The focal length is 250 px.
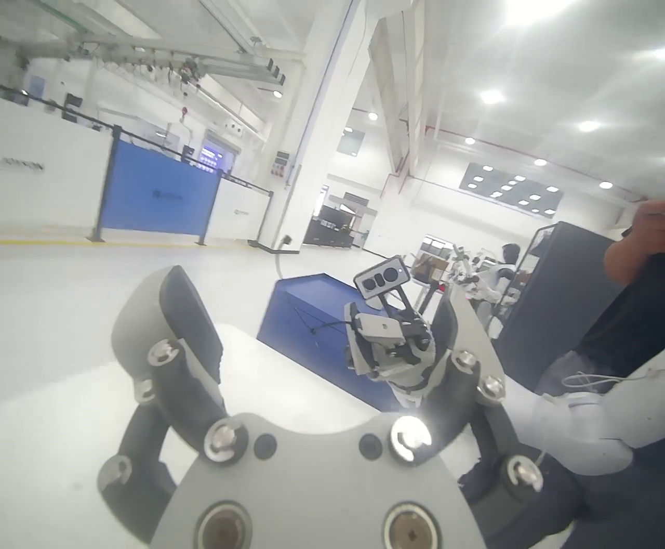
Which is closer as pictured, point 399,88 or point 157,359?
point 157,359

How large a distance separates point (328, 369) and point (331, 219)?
6325 mm

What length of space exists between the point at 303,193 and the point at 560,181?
645.9 cm

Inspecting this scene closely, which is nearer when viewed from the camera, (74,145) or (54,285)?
(54,285)

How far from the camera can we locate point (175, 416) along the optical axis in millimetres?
67

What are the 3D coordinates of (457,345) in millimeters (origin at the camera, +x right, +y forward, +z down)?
(48, 87, 25)

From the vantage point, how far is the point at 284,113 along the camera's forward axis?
423.4cm

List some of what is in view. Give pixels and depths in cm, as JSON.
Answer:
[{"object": "blue panel", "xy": [166, 195], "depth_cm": 296.9}]

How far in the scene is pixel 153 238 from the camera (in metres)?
3.249

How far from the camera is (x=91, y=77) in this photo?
11.983 feet

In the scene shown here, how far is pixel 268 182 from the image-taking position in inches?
178.24

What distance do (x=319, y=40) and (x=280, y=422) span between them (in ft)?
17.320

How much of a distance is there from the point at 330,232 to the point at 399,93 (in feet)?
12.251

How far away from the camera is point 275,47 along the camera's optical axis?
4302 mm

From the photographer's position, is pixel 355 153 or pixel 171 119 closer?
pixel 171 119

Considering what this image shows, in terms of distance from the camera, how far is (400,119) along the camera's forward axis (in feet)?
21.478

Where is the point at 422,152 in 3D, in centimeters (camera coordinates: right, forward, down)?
(288.4, 710.8, -352.4)

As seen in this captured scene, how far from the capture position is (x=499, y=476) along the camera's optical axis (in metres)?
0.062
